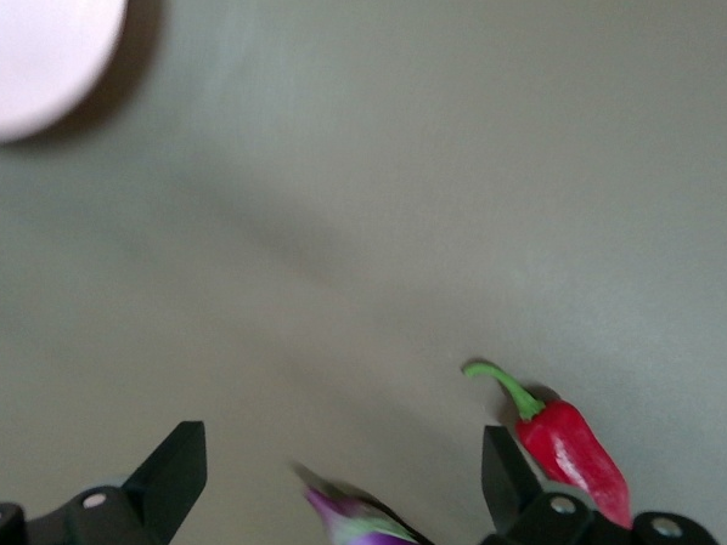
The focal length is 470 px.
Query: Does the gap between the lens and the surface at [353, 481] exceed 20 inches? (Y/N)
Result: N
Query: How far into the scene is the surface at [242, 271], counting from the camera? Answer in inches.
Result: 12.2 inches
Query: Could you estimate how far the surface at [607, 33] is from the camera? Answer in inches.
Result: 11.0 inches
Query: Compute the norm of the vector from the surface at [45, 90] to the surface at [607, 33]. Answer in inches.
Result: 13.5 inches
